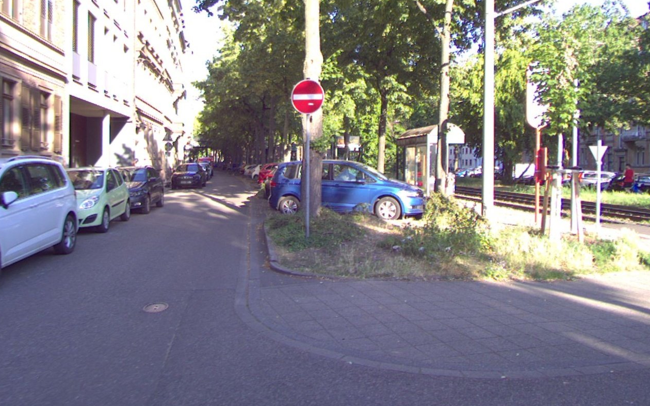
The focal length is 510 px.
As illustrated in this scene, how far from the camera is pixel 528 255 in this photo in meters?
8.59

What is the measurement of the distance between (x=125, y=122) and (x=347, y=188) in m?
20.3

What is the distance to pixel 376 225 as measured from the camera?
10.9 m

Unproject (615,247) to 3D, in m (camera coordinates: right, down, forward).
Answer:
(4.75, 0.68, 9.11)

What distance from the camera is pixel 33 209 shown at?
23.2 feet

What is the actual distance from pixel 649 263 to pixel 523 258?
78.9 inches

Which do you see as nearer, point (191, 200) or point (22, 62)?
point (22, 62)

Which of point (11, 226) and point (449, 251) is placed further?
point (449, 251)

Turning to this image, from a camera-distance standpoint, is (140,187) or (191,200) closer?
(140,187)

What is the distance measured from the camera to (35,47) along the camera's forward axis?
52.0 ft

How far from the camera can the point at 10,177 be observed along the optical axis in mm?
6879

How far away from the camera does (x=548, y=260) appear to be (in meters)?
8.22

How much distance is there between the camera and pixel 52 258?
7.92m

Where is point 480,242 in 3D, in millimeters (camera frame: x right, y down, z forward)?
(2145, 521, 7503)

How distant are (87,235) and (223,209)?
659 cm

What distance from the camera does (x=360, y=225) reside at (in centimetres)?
1026

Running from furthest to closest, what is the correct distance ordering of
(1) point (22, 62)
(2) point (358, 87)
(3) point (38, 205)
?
(2) point (358, 87), (1) point (22, 62), (3) point (38, 205)

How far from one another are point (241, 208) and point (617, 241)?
37.7ft

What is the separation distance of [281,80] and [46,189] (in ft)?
58.4

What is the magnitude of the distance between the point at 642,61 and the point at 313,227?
2855cm

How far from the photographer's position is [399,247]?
27.9ft

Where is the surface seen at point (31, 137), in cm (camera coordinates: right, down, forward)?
(-958, -202, 1573)

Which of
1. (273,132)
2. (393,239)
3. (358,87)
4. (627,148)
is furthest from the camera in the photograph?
(627,148)
